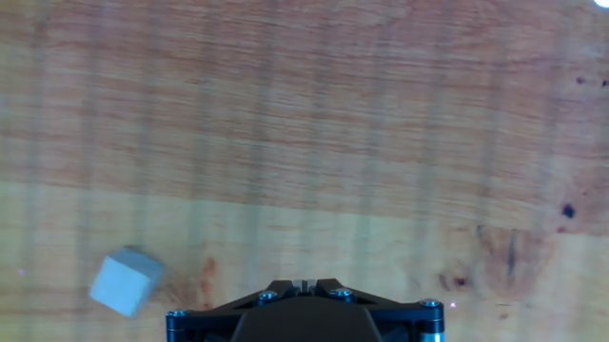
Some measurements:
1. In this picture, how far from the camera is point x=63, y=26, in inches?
Its depth is about 11.8 in.
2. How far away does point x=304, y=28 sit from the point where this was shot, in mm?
Point x=304, y=28 sits about 298 mm away.
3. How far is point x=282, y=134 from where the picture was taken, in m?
Its depth is about 0.303 m.
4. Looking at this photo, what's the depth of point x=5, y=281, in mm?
That's 314 mm.
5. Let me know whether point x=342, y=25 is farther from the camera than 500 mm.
No.
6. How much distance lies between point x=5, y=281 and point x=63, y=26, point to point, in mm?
I'd say 190 mm.
